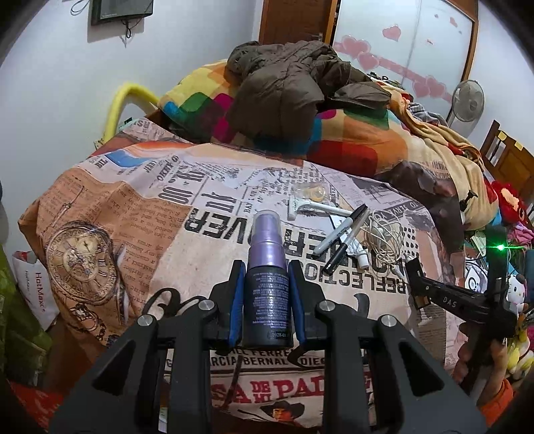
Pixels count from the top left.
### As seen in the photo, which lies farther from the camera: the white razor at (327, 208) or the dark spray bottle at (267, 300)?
the white razor

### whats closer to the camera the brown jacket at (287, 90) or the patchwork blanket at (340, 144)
the brown jacket

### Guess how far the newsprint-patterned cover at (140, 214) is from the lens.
27.4 cm

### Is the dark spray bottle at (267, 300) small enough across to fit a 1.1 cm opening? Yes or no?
no

